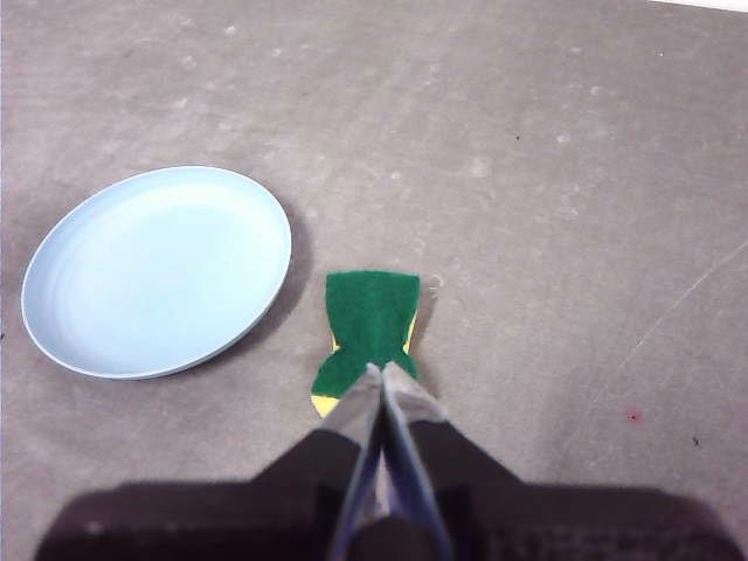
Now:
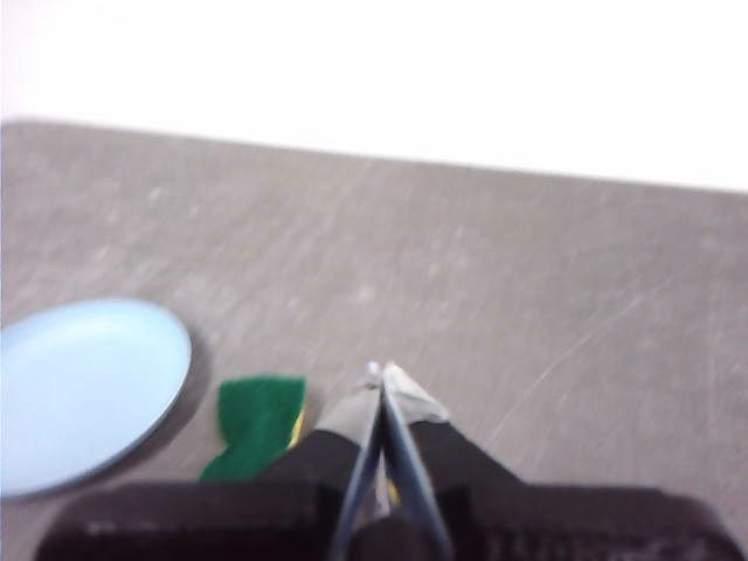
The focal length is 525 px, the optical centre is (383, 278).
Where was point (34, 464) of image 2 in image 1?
[140, 346]
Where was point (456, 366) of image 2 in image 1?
[589, 265]
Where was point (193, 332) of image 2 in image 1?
[289, 207]
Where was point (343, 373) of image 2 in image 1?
[456, 265]
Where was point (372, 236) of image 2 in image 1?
[485, 93]
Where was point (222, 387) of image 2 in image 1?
[329, 278]
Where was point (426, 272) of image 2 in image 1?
[552, 144]
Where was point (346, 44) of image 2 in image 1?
out of view
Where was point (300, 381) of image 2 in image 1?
[414, 279]
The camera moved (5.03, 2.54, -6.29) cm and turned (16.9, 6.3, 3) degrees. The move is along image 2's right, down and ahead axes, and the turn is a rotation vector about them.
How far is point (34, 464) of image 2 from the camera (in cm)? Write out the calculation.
In image 1: (140, 346)
Lens distortion: small
Without the rotation = (140, 346) rotated by (-16.9, -6.3, -3) degrees = (47, 542)
Shift in y = 542 − 464 = 78 px
Pixels from centre = 542 − 278 = 264 px
Depth = (focal length × move down − pixels from centre × move ahead) / shift = (525 × 2.54 − 264 × (-6.29)) / 78 = (1333.5 − (-1660.56)) / 78 = 2994.06 / 78 = 38.4 cm
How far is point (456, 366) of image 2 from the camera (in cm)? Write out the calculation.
In image 1: (589, 265)
Lens distortion: small
Without the rotation = (589, 265) rotated by (-16.9, -6.3, -3) degrees = (533, 412)
Shift in x = 533 − 456 = 77 px
Pixels from centre = 533 − 383 = 150 px
Depth = (focal length × move right − pixels from centre × move ahead) / shift = (525 × 5.03 − 150 × (-6.29)) / 77 = (2640.75 − (-943.5)) / 77 = 3584.25 / 77 = 46.5 cm
